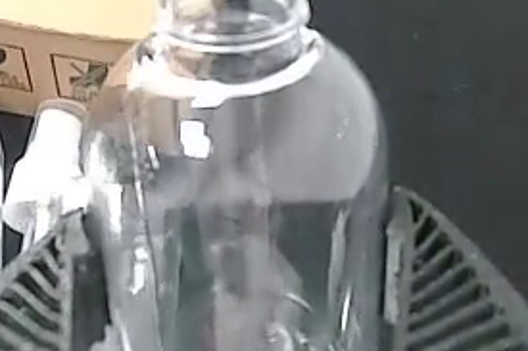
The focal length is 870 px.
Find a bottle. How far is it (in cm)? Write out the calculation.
Pixel: (233, 152)
Edge pixels: (87, 224), (383, 224)
Apparent size = 383 - 87 = 296 px
True size: about 4.0 cm
Depth = focal length * true size / apparent size = 870 * 4.0 / 296 = 11.8 cm
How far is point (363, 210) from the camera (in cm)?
11.6
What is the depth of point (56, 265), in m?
0.113
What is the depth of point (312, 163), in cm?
11.1
